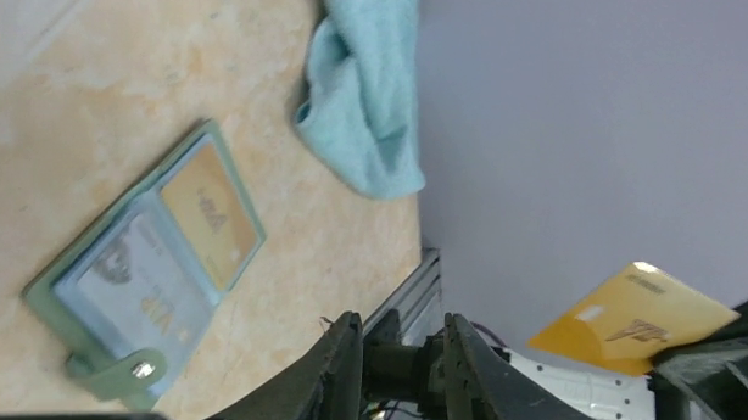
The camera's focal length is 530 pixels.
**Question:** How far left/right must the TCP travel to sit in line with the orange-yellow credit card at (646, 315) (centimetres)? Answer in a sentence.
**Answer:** Seen from the wrist camera, the orange-yellow credit card at (646, 315) is offset from the fingertips by 9.7 cm to the right.

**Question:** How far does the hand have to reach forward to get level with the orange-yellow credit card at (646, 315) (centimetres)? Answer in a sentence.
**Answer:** Looking down the gripper's axis, the fingertips are behind the orange-yellow credit card at (646, 315) by 3.4 cm.

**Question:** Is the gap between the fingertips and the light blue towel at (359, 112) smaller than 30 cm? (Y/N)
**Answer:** N.

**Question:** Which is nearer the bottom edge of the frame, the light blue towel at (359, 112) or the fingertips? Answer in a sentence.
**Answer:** The fingertips are closer to the bottom edge than the light blue towel at (359, 112).

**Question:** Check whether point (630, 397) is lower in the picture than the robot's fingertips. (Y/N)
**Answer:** Y.

